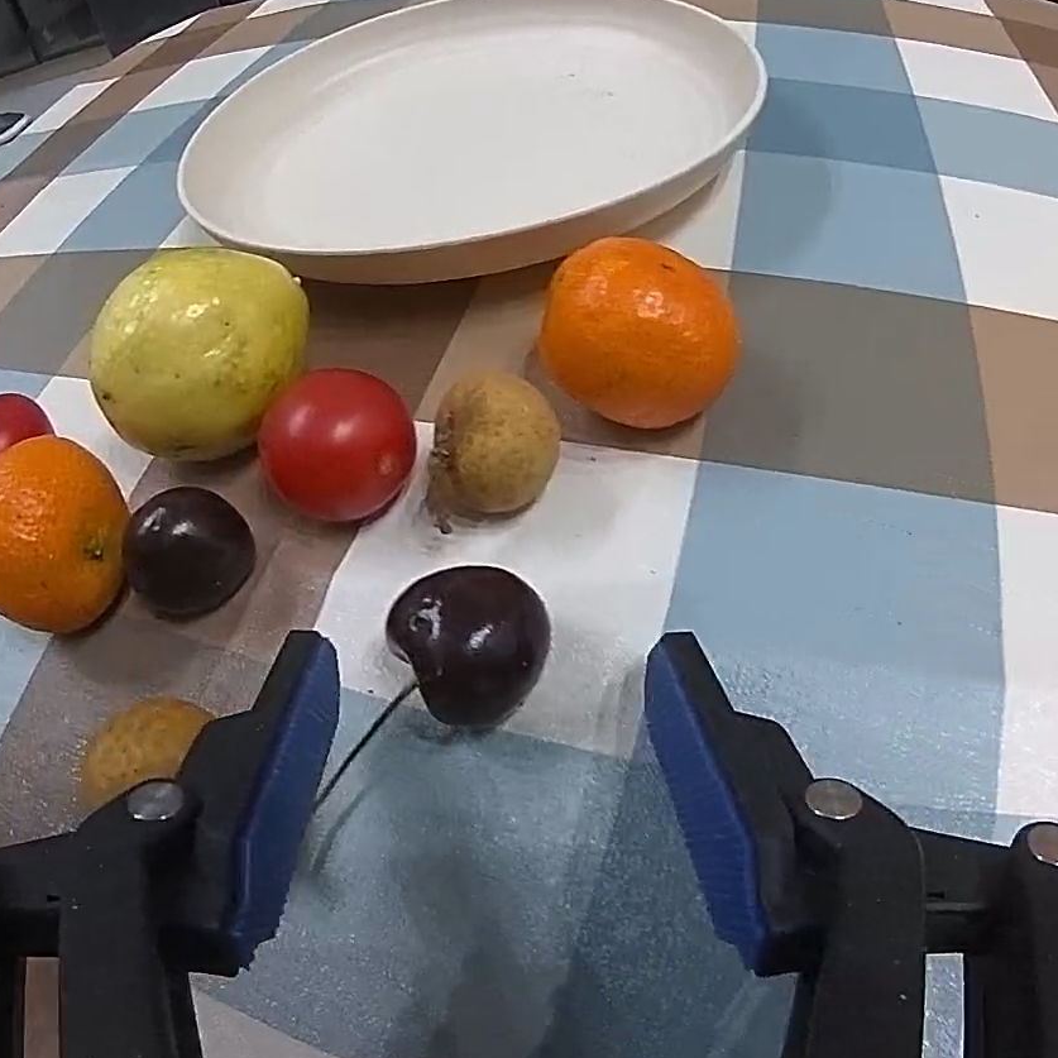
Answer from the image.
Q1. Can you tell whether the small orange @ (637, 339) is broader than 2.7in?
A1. no

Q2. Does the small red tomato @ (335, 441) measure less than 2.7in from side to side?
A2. yes

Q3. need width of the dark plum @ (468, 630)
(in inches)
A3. About 0.9in.

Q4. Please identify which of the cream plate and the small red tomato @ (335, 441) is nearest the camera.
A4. It looks like the small red tomato is nearer.

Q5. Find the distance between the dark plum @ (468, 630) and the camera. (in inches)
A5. About 4.6in.

